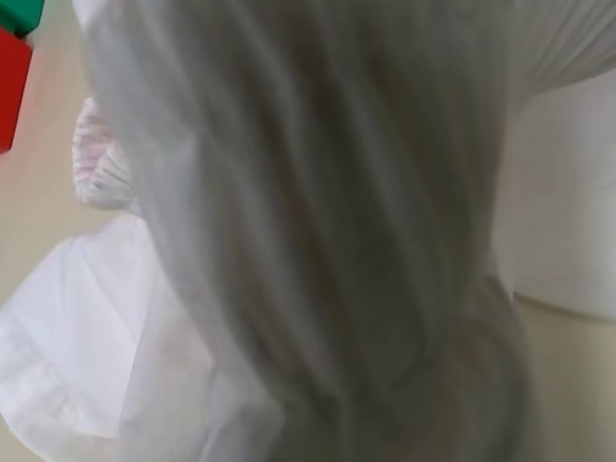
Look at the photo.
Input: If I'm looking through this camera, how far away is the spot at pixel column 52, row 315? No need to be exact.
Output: about 17 cm
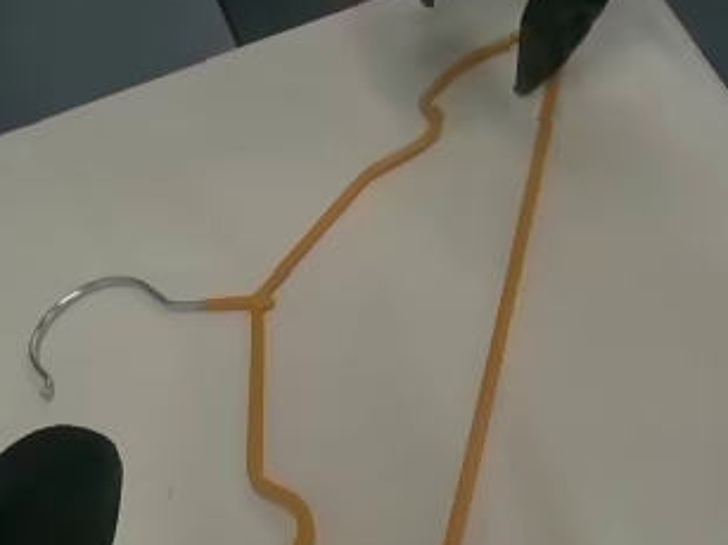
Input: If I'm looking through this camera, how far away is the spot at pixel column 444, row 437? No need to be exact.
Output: about 25 cm
